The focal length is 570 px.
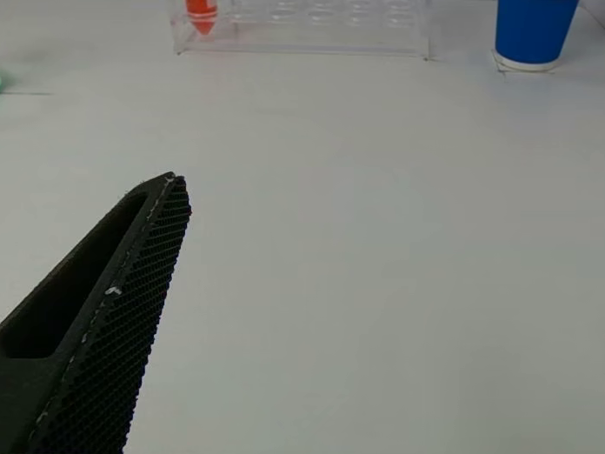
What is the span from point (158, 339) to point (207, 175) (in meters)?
0.135

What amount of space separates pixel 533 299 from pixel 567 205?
0.293ft

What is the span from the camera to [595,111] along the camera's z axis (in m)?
0.430

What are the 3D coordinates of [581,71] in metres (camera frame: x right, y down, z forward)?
(0.253, -0.141, 0.486)

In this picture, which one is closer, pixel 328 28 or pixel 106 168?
pixel 106 168

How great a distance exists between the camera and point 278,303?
0.953ft

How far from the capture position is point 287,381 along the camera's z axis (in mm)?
255

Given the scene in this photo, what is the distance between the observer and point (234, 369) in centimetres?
26.1

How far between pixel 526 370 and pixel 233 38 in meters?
0.412

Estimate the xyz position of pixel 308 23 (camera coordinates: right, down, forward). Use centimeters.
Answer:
(0.6, -19.8, 54.5)

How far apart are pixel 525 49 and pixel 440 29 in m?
0.119

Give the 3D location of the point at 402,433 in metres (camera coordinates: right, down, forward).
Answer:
(0.042, 0.085, 0.232)

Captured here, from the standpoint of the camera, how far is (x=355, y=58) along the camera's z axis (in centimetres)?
51.5

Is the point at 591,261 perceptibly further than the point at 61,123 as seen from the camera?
No

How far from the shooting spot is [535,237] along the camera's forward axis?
320 millimetres

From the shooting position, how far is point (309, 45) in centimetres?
53.1

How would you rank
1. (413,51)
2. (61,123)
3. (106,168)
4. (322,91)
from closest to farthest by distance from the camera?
(106,168), (61,123), (322,91), (413,51)

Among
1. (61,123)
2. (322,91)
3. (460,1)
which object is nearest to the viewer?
(61,123)

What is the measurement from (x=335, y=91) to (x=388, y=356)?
267 mm

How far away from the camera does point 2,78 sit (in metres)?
0.502

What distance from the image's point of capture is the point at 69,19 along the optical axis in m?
0.608

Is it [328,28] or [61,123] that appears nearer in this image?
[61,123]

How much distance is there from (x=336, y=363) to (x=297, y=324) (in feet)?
0.097
